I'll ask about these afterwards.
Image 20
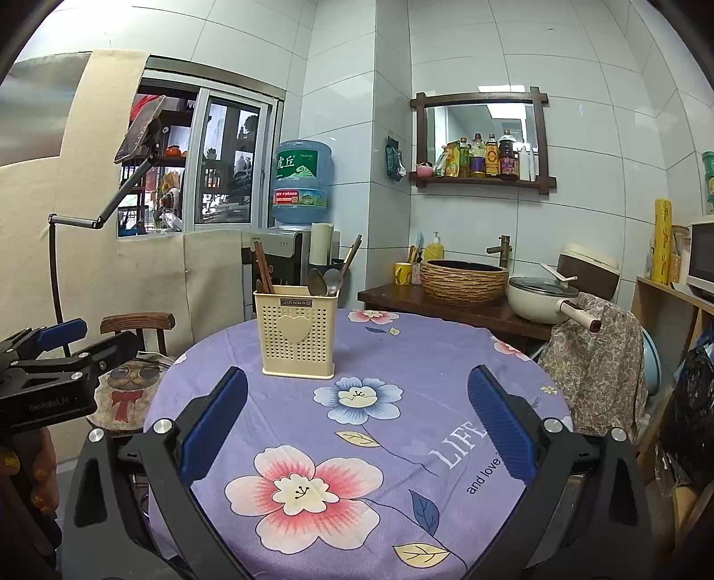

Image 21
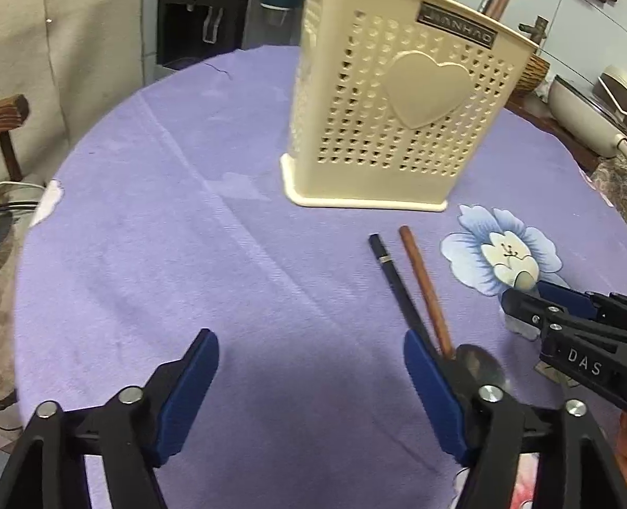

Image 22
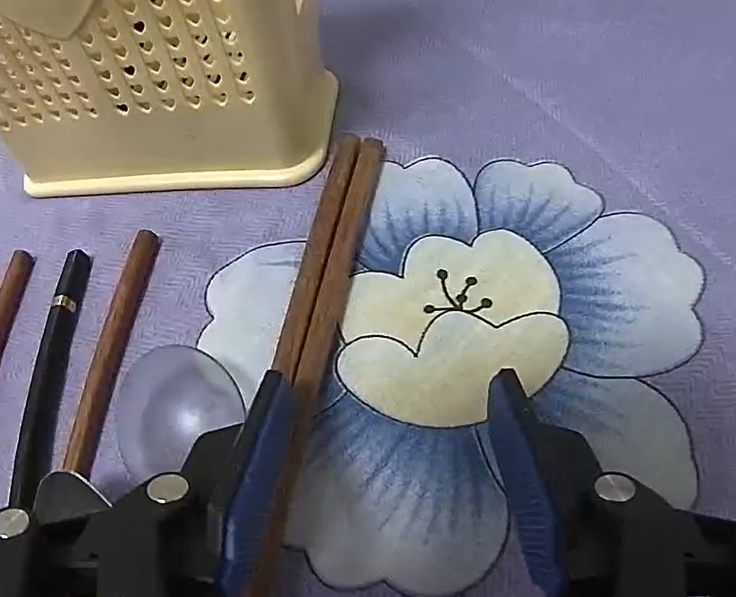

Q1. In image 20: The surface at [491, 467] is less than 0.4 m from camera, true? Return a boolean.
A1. true

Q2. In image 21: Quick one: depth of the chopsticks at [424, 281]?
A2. ~0.190 m

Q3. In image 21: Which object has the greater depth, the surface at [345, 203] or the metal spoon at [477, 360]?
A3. the surface at [345, 203]

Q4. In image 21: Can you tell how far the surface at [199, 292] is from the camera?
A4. ~0.161 m

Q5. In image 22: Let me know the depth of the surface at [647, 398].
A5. ~0.129 m

